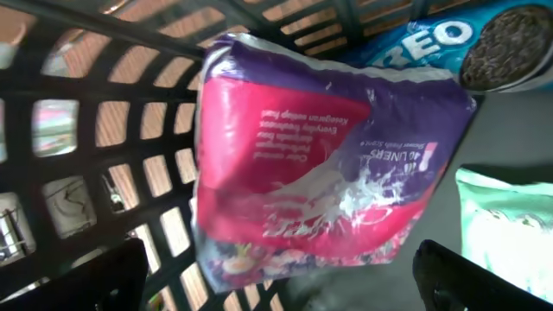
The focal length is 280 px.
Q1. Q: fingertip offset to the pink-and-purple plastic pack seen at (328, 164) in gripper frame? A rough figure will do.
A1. right 2 cm, up 1 cm, forward 5 cm

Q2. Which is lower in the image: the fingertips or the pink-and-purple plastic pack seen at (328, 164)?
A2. the fingertips

